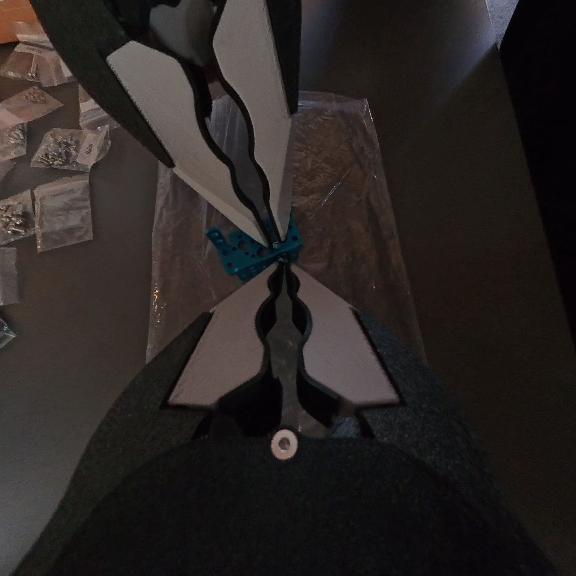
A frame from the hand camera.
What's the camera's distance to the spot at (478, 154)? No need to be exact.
19cm
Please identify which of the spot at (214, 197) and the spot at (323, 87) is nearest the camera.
the spot at (214, 197)
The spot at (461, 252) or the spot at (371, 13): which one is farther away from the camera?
the spot at (371, 13)
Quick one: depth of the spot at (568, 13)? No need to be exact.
15cm
